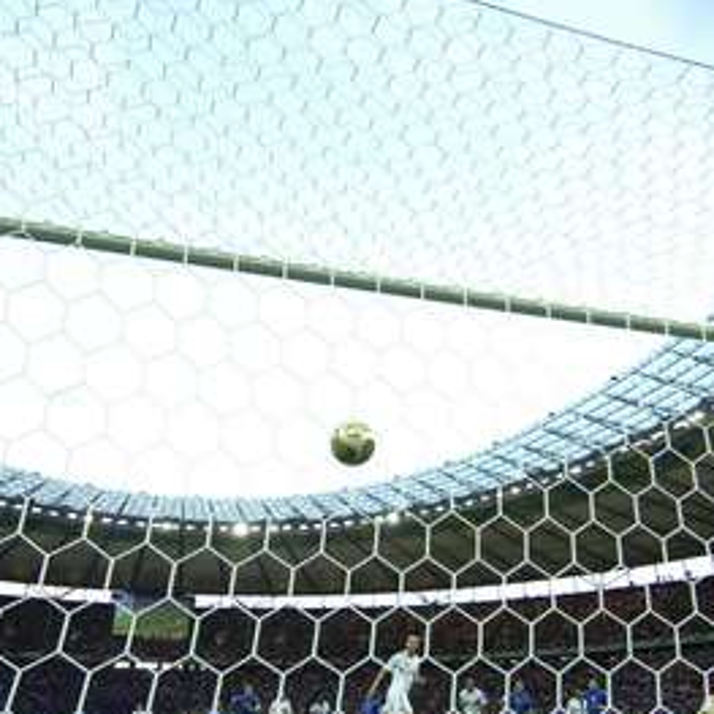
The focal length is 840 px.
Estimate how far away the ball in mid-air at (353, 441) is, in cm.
416.4
